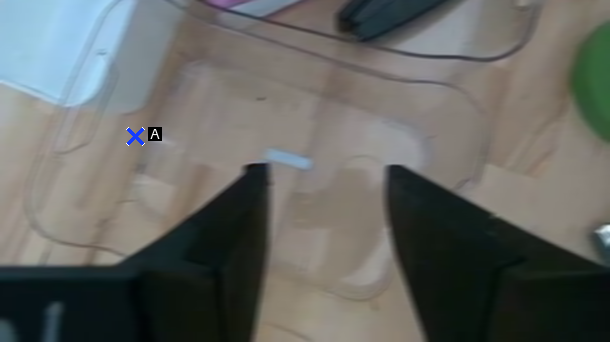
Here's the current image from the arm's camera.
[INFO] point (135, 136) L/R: left
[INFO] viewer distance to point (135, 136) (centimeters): 37.3
